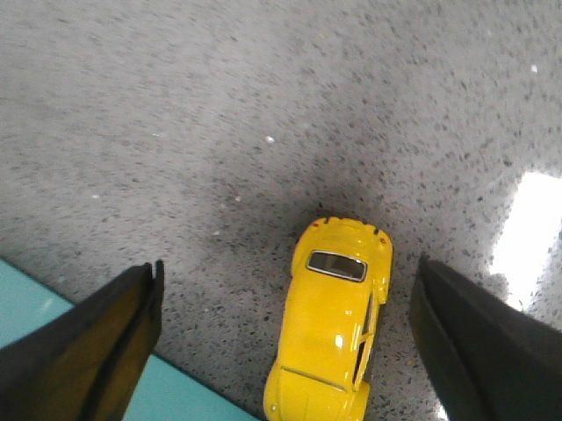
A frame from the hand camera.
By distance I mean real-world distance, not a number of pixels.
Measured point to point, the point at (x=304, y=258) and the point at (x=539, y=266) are 107 millimeters apart.
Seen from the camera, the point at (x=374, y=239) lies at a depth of 207 millimeters.
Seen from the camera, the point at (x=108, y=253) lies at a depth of 271 millimeters.
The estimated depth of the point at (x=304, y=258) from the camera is 203 millimeters.
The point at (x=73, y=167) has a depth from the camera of 285 millimeters.
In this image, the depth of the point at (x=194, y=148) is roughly 259 millimeters.
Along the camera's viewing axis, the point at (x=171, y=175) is 262 millimeters out.
